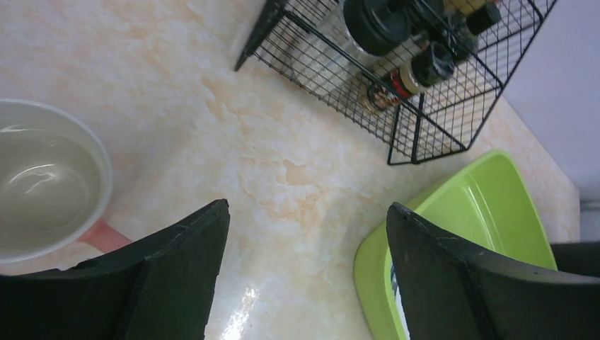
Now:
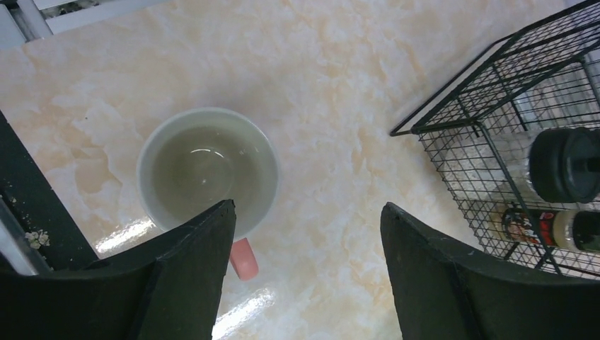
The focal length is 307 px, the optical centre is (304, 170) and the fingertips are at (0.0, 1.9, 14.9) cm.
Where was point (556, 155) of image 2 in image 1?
[362, 13]
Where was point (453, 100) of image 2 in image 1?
[273, 10]
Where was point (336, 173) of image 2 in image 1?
[201, 130]
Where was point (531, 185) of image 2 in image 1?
[360, 49]
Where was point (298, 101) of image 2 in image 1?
[118, 77]
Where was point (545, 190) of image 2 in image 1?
[372, 46]
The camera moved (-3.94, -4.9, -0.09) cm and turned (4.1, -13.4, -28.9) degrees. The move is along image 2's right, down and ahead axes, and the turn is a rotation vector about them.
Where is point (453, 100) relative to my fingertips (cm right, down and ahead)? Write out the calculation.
Same point in image 1: (273, 10)
Lens distortion: small
With the camera's turn undone = (273, 10) rotated by (-4.1, 13.4, 28.9) degrees = (418, 54)
Shift in y = 54 - 100 = -46 px
Pixels from centre = 54 - 170 = -116 px
Depth = (focal length * move down - pixels from centre * move ahead) / shift = (307 * (-4.9) - (-116) * (-0.09)) / (-46) = (-1504.3 - 10.44) / (-46) = -1514.74 / (-46) = 32.9 cm
Right of the camera = (x - centre x) * depth / focal length = (453 - 304) * 32.9 / 307 = 16.0 cm
Down from the camera = (y - centre y) * depth / focal length = (100 - 170) * 32.9 / 307 = -7.5 cm
Offset = (right, down, depth) - fingertips = (16.0, -7.5, 32.9) - (0.0, 1.9, 14.9) = (16.0, -9.4, 18.0) cm
Would the fingertips close on that exact spot? no
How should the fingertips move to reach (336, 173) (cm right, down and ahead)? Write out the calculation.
Same point in image 1: (201, 130)
Lens distortion: small
With the camera's turn undone = (201, 130) rotated by (-4.1, 13.4, 28.9) degrees = (299, 127)
Shift in y = 127 - 173 = -46 px
Pixels from centre = 127 - 170 = -43 px
Depth = (focal length * move down - pixels from centre * move ahead) / shift = (307 * (-4.9) - (-43) * (-0.09)) / (-46) = (-1504.3 - 3.87) / (-46) = -1508.17 / (-46) = 32.8 cm
Right of the camera = (x - centre x) * depth / focal length = (336 - 304) * 32.8 / 307 = 3.4 cm
Down from the camera = (y - centre y) * depth / focal length = (173 - 170) * 32.8 / 307 = 0.3 cm
Offset = (right, down, depth) - fingertips = (3.4, 0.3, 32.8) - (0.0, 1.9, 14.9) = (3.4, -1.6, 17.9) cm
Would the fingertips close on that exact spot? no
